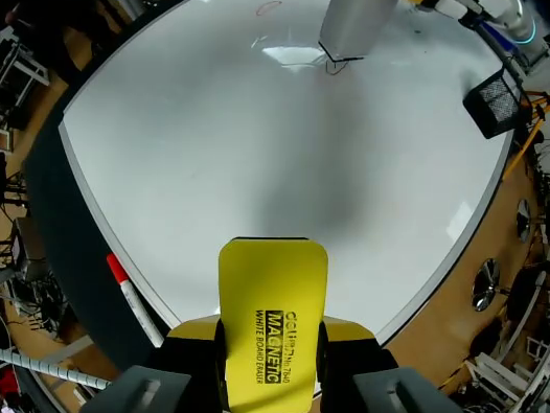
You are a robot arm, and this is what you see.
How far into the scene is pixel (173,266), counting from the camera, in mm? Maybe 204 millimetres.
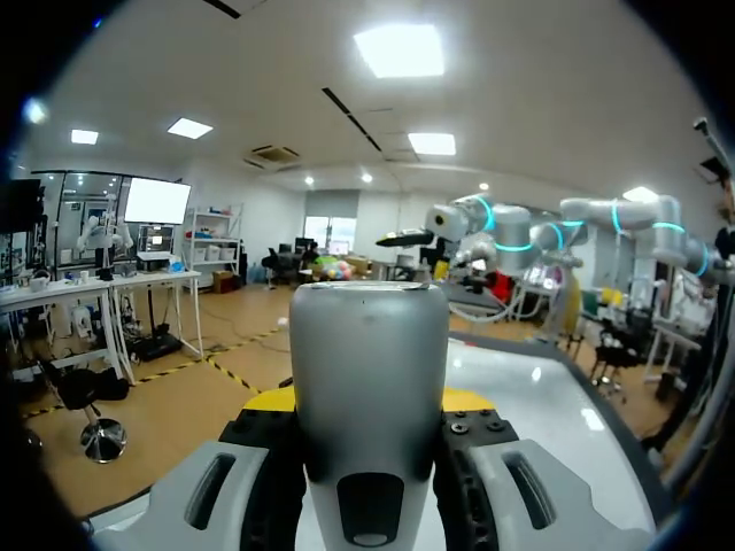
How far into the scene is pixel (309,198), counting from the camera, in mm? Maybe 5472 millimetres.
